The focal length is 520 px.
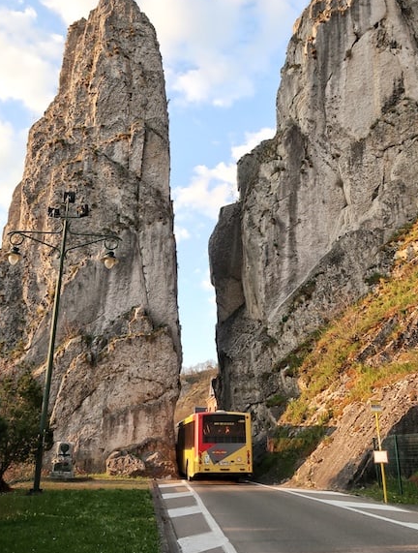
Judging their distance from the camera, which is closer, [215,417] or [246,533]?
[246,533]

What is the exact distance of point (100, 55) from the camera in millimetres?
45851

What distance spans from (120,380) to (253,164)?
2992 centimetres

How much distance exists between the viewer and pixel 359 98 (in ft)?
138

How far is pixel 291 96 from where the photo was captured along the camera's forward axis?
48.1 m

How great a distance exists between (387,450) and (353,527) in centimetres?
784

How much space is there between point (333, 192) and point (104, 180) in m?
18.0

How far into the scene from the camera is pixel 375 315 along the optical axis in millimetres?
29786

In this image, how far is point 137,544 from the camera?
7.62 meters

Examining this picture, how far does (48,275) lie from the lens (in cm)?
3949

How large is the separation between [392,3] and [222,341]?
106ft

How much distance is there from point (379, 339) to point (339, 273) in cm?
1032

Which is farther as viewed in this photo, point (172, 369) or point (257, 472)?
point (172, 369)

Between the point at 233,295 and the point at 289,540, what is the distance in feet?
140

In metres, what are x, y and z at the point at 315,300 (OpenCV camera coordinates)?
(7.58, 1.70, 37.33)

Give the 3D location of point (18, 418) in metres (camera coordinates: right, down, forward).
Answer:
(-6.70, 5.01, 18.49)

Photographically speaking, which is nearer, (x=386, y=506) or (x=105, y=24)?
(x=386, y=506)

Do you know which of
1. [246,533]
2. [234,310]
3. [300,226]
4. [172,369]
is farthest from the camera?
[234,310]

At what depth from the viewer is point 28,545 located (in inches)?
288

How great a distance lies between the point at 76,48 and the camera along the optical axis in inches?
2024

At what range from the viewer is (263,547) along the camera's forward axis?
767cm

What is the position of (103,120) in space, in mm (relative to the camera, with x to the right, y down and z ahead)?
(-8904, -13097, 43556)

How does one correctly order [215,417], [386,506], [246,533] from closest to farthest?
[246,533], [386,506], [215,417]
